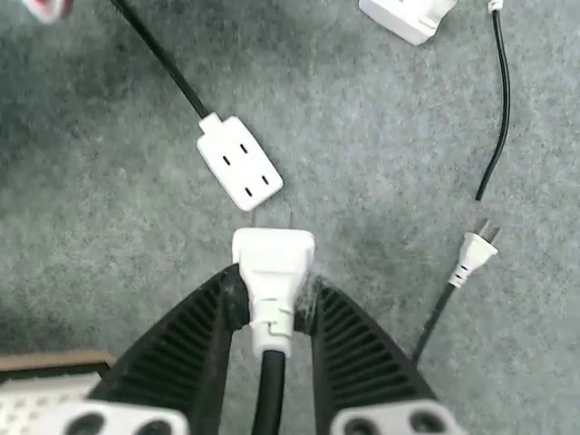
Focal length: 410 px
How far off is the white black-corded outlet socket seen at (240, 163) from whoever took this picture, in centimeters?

The white black-corded outlet socket seen at (240, 163) sits about 24.2 centimeters away.

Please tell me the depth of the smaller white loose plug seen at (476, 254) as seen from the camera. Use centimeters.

29.9 centimeters from the camera.

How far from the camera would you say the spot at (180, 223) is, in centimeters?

Its depth is about 25.4 centimeters.

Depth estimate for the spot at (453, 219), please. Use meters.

Around 0.304 meters.

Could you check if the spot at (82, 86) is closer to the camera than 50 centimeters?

yes

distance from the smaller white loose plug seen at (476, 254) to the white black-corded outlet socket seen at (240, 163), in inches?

It's about 7.2 inches.

